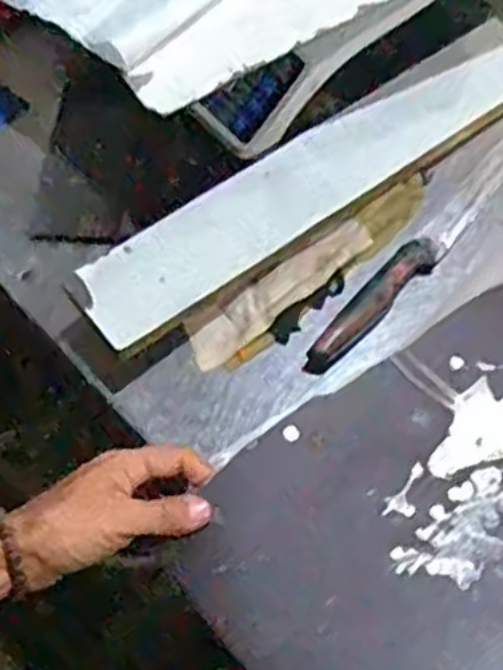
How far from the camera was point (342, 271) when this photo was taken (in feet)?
2.185

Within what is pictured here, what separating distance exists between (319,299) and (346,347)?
45mm

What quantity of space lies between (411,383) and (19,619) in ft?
0.912

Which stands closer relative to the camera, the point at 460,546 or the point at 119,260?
the point at 460,546

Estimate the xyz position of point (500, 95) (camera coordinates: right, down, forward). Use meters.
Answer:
(0.208, -0.198, 0.728)

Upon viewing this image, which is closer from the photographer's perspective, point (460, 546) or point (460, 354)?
point (460, 546)

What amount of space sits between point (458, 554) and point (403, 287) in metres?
0.232

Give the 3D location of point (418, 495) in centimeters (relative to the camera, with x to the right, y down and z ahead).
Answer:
(10.4, 10.0, 52.4)

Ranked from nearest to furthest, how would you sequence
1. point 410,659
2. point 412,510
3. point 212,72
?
point 410,659
point 412,510
point 212,72

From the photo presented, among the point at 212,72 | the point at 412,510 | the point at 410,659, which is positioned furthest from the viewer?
the point at 212,72

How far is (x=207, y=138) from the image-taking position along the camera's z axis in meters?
0.669

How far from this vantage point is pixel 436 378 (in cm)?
55.7

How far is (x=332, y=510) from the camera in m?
0.521

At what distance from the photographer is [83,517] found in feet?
1.607

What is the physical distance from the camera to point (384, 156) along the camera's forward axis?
69.6 centimetres

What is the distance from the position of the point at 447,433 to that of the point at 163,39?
13.21 inches

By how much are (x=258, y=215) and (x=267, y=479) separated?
0.727 feet

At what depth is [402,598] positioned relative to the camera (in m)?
0.494

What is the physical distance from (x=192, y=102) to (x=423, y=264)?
0.211 m

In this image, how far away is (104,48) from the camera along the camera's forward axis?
0.629 m

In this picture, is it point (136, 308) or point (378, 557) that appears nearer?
point (378, 557)

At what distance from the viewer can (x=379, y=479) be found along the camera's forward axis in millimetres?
529

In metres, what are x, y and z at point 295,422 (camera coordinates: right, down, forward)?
(0.028, 0.056, 0.545)
